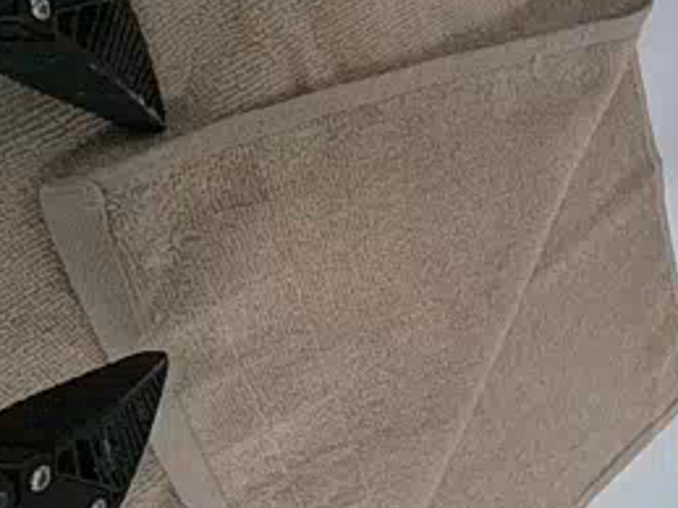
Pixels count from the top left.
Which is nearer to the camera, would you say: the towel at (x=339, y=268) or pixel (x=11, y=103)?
Pixel (x=11, y=103).
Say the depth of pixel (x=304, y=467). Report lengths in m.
Roughly 0.260 m.
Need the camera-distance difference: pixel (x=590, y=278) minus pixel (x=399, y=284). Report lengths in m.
Roughly 0.062 m.
